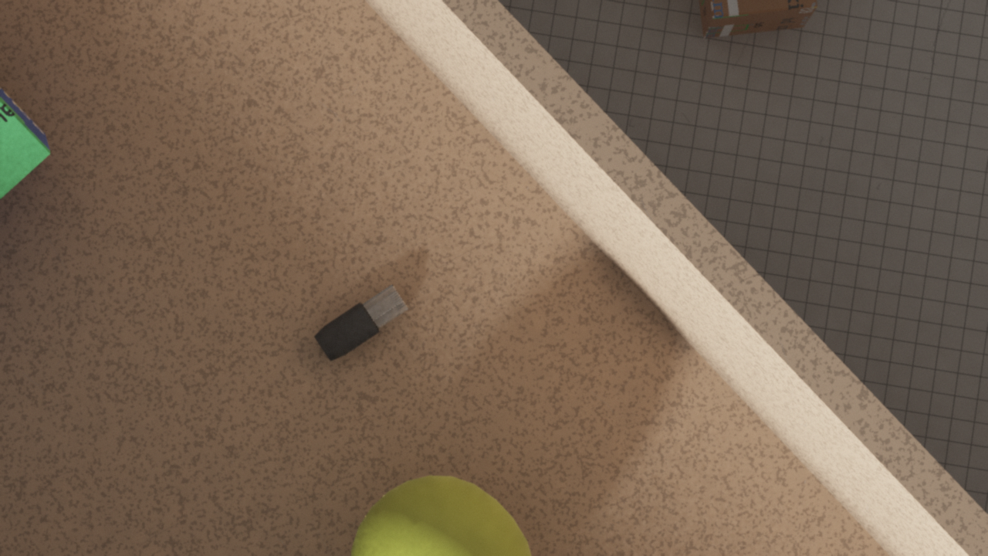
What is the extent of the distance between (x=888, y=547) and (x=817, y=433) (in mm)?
103

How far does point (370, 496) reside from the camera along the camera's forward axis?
2.666 feet

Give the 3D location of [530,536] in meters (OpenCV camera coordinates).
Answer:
(0.015, 0.106, 0.810)

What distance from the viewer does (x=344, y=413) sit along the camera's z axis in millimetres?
816

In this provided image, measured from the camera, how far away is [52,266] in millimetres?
823

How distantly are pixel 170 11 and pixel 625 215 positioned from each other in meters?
0.249

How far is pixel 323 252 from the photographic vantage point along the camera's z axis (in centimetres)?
82.3

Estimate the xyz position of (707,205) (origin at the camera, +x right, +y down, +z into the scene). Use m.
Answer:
(0.090, -0.030, 0.827)

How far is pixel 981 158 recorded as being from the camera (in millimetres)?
828

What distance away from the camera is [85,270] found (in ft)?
2.698

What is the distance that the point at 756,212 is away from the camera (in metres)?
0.826

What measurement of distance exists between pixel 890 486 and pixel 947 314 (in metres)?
0.173

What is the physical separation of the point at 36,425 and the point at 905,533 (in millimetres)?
354

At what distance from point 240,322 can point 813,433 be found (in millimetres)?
246

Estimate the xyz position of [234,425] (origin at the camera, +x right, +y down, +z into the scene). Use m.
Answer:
(-0.108, 0.061, 0.816)

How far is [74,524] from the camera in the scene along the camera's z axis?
81.2 cm

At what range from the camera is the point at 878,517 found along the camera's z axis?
29.60 inches

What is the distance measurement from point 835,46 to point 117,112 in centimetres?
30.4
